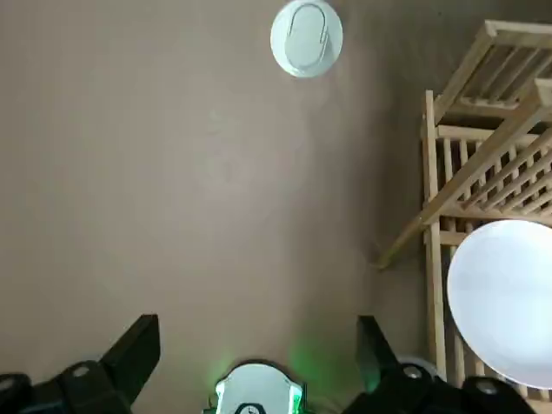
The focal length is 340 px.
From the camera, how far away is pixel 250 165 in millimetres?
562

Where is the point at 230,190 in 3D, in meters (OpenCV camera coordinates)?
(-0.077, -0.029, 0.581)

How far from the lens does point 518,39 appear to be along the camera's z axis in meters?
0.36

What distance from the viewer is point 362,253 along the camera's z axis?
610 millimetres

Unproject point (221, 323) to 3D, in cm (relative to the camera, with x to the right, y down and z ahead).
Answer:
(-11.2, 23.8, 68.8)

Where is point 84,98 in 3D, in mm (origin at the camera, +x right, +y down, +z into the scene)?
(-304, -172, 537)

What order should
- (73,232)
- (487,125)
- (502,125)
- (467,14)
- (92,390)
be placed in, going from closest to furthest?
(92,390) < (502,125) < (467,14) < (487,125) < (73,232)

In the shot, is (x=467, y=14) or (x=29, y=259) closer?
(x=467, y=14)

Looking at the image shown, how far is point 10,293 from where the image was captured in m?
0.69

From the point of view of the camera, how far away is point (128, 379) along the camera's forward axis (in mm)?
112

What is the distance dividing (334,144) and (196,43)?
0.26 meters

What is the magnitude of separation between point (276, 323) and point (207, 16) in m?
0.56

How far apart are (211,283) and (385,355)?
1.908ft

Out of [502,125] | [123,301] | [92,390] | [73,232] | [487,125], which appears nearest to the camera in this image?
[92,390]

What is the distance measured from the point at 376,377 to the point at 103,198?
605mm

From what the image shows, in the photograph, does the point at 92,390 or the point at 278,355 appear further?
the point at 278,355

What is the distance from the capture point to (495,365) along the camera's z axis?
1.169ft

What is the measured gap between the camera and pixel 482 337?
1.228 feet

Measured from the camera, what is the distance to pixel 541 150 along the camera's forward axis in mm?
353

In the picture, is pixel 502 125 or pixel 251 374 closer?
pixel 502 125

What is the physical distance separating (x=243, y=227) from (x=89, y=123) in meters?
0.31

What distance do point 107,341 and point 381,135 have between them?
0.70m

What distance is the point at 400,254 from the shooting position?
0.61 metres
